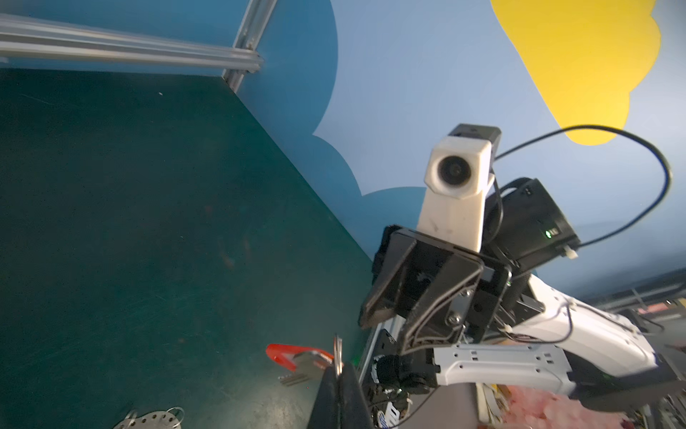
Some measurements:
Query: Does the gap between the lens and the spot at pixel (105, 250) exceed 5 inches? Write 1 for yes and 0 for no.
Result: 1
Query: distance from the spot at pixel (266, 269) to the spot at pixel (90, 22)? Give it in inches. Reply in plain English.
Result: Between the spot at pixel (266, 269) and the spot at pixel (90, 22), the distance is 17.5 inches.
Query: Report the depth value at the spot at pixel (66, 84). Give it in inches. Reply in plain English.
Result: The estimated depth of the spot at pixel (66, 84) from the camera is 15.0 inches.
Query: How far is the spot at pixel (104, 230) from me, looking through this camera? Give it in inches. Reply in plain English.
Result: In camera coordinates, the spot at pixel (104, 230) has a depth of 13.0 inches.
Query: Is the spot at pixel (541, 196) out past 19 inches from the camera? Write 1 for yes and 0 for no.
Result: 0
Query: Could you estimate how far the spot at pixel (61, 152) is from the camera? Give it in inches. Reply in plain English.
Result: Along the camera's viewing axis, the spot at pixel (61, 152) is 13.3 inches out.
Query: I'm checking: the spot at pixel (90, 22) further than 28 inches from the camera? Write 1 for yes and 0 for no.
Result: 0
